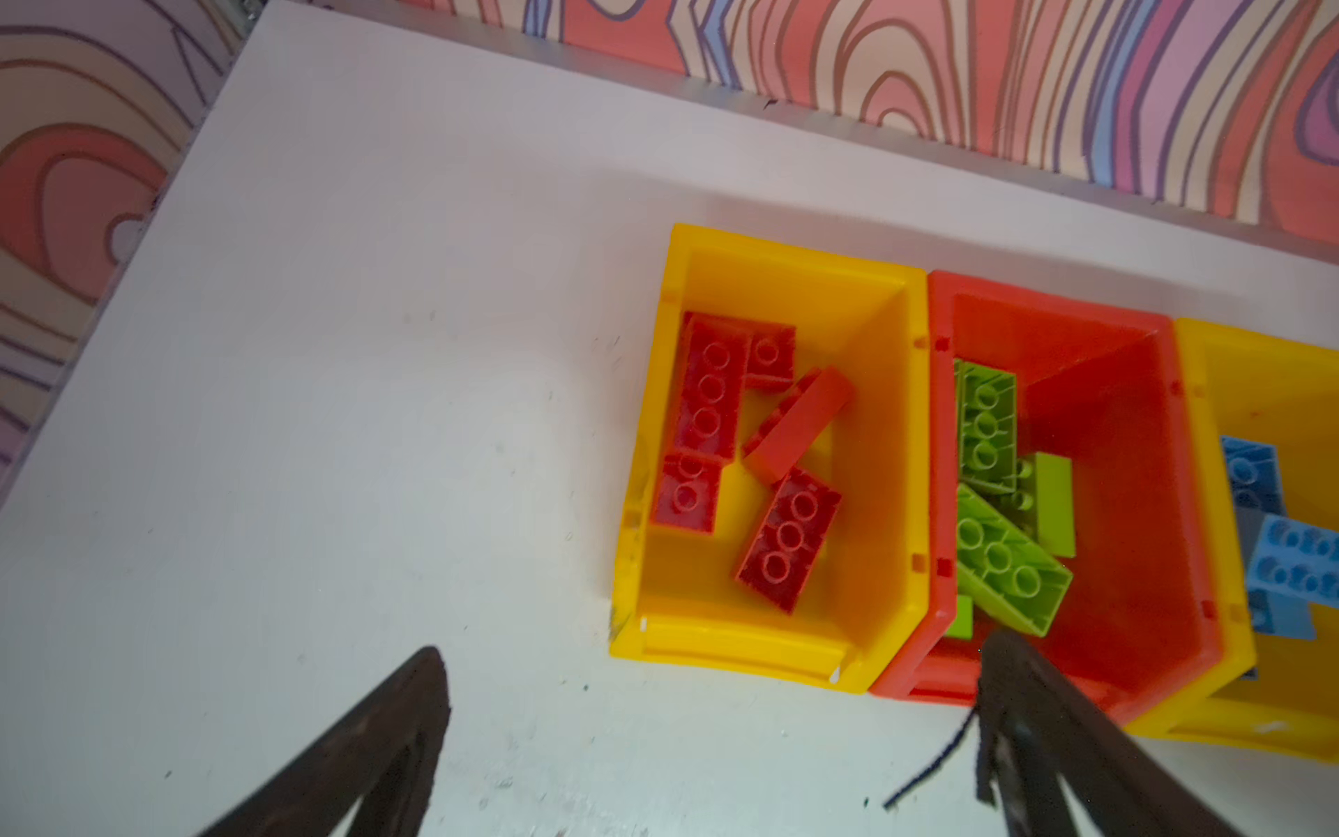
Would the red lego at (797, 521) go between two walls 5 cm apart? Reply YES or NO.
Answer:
YES
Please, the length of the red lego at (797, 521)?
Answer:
roughly 6.2 cm
